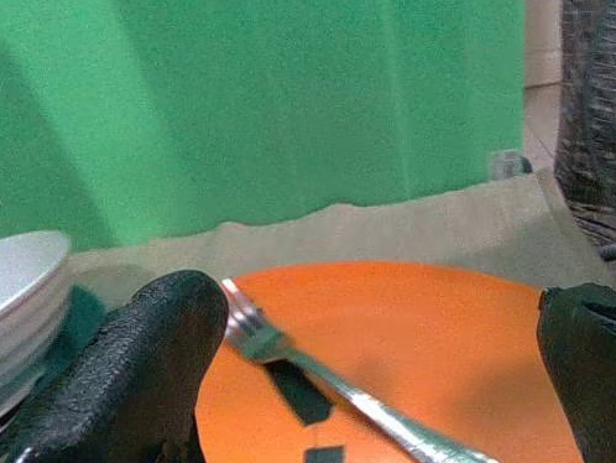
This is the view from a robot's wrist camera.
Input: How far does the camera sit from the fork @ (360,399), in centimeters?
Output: 23 cm.
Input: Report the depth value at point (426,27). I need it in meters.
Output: 0.30 m.
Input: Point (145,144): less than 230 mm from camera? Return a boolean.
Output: False
